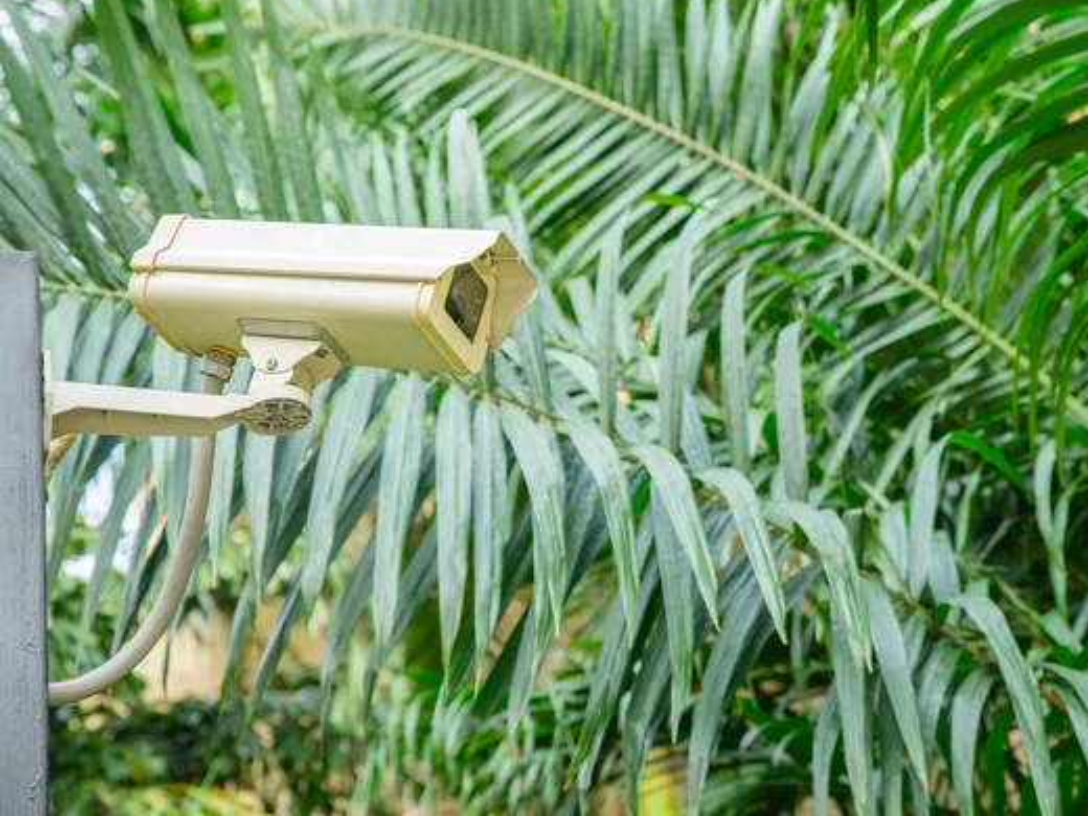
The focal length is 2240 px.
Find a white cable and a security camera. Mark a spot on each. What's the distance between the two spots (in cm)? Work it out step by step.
White cable: pixel (170, 586), depth ~ 177.8 cm
Security camera: pixel (287, 346), depth ~ 172.0 cm
Difference across the image ~ 21.5 cm
Depth difference = 177.8 - 172.0 = 5.8 cm
Distance = sqrt(difference across the image**2 + depth difference**2) = sqrt(21.5**2 + 5.8**2) = 22.3 cm
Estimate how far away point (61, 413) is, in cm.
165.4
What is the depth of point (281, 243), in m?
1.734
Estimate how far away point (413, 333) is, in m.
1.710
